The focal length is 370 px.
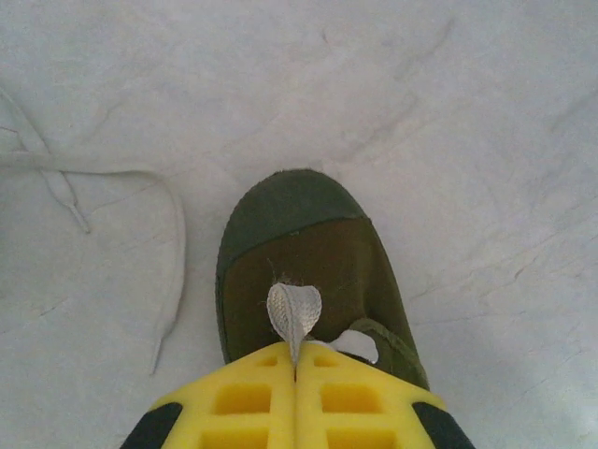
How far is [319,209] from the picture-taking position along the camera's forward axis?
0.20 m

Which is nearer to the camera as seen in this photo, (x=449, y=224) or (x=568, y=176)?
(x=449, y=224)

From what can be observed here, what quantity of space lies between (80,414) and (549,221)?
33.2cm

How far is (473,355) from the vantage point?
0.23 m

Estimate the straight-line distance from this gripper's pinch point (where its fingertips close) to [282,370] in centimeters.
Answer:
1.6

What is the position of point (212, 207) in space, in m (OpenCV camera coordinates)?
(-0.051, -0.012, 0.232)

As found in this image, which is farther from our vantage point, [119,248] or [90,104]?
[90,104]

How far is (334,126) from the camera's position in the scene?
26.4cm

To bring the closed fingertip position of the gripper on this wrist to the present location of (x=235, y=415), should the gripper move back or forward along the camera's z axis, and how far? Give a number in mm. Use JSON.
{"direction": "back", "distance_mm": 30}

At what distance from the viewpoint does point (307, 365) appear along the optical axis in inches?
3.11

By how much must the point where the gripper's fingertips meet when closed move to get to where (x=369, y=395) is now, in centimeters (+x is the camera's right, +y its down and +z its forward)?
(1.4, -0.2, -2.1)

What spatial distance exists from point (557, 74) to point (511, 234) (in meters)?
0.17

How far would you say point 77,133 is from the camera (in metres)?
0.23

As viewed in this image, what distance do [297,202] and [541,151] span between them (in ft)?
0.73

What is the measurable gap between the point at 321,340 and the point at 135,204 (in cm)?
13.9

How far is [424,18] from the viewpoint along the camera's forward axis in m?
0.31

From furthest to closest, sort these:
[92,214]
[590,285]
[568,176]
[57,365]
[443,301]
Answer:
[568,176] > [590,285] > [443,301] > [92,214] > [57,365]

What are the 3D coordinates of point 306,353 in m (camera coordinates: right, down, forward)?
(0.003, 0.029, 0.085)

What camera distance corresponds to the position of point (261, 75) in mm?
266

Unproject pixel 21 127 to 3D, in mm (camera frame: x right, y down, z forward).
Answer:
(-168, -60, 224)

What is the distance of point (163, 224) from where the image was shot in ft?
0.73

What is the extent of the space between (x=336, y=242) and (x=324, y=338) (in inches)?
1.99

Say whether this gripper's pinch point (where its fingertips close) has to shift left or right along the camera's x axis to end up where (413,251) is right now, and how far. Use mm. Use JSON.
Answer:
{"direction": "right", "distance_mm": 80}

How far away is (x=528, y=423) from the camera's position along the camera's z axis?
0.749ft

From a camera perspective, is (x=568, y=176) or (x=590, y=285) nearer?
(x=590, y=285)

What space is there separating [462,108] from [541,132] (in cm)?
7.2

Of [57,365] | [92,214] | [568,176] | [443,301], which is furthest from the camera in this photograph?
[568,176]
